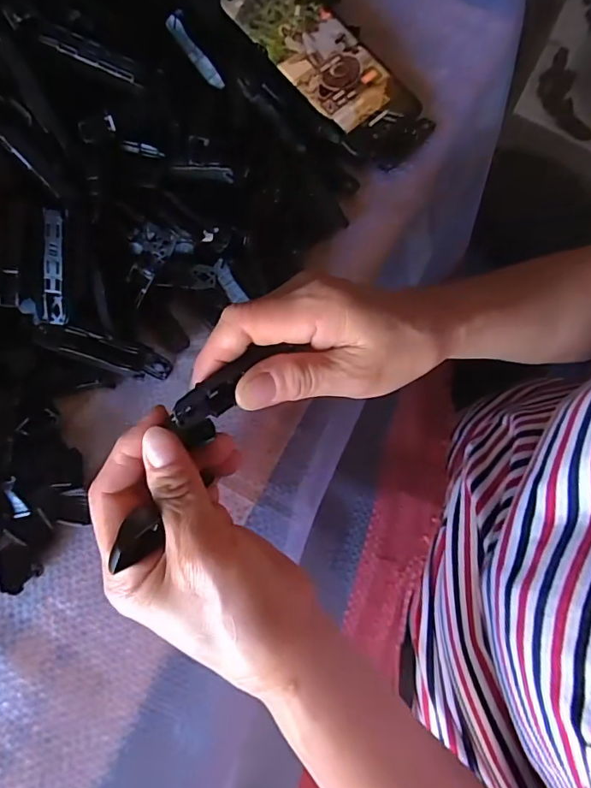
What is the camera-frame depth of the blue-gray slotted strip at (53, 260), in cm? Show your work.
Edges: (54, 209), (54, 326)
True size across the view: about 6.4 cm
Size in the image = 326 - 209 = 117 px
Focal length: about 480 px
Depth = focal length * true size / size in the image = 480 * 6.4 / 117 = 26.3 cm
